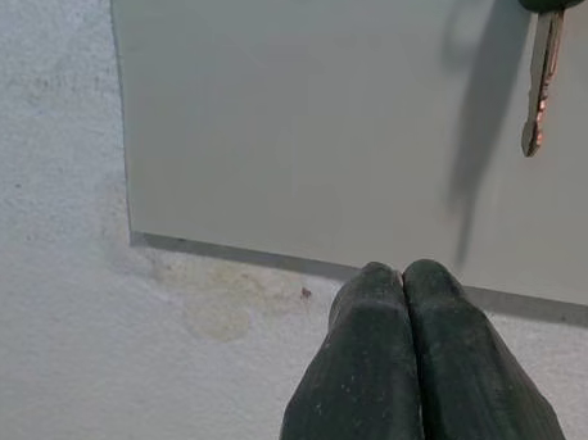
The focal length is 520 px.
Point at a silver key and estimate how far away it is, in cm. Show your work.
Pixel: (550, 23)
Endpoints: (530, 156), (551, 11)
Span in pixels = √((551 − 530)² + (156 − 11)²) = 147 px
Actual span ≈ 4.8 cm
Depth = focal length × actual span ÷ span in pixels = 520 × 4.8 ÷ 147 = 17.0 cm
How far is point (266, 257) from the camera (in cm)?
23.9
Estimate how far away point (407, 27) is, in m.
0.188
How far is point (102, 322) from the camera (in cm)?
27.8
